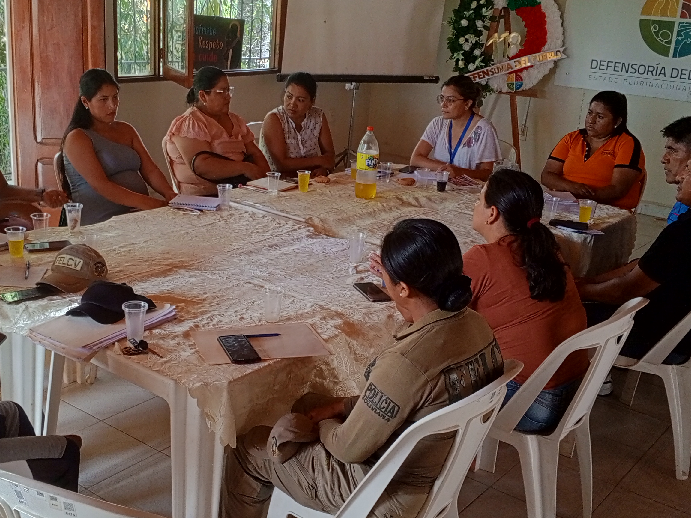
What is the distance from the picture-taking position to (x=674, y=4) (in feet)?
19.6

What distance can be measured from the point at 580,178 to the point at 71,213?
2.63 metres

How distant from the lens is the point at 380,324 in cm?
213

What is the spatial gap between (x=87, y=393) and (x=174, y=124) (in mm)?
1552

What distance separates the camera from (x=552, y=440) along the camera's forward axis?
2199 mm

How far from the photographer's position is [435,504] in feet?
5.69

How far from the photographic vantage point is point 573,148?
4.23 m

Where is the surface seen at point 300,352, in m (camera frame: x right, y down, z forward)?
(-0.11, 0.22, 1.89)

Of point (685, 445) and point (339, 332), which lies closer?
point (339, 332)

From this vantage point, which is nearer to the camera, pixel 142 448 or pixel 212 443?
pixel 212 443

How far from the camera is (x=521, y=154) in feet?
22.9

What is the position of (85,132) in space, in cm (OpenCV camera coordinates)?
(-116, -57, 350)

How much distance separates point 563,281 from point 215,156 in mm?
2219

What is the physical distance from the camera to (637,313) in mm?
2918

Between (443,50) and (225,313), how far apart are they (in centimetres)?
565

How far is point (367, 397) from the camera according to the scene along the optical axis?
160 centimetres

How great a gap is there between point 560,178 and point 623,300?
4.53 ft

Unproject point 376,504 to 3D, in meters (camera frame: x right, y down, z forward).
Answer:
(0.06, 0.52, 1.70)

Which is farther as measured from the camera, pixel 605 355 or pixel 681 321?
pixel 681 321

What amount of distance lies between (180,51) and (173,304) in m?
3.23

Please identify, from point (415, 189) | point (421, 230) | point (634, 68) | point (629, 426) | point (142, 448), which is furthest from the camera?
point (634, 68)

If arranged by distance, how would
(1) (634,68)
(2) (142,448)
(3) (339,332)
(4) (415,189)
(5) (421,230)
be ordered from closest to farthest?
(5) (421,230)
(3) (339,332)
(2) (142,448)
(4) (415,189)
(1) (634,68)

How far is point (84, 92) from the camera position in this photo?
345 centimetres
